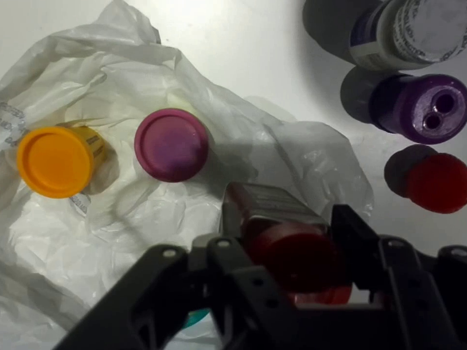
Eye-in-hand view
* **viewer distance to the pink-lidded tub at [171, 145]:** 9.7 inches
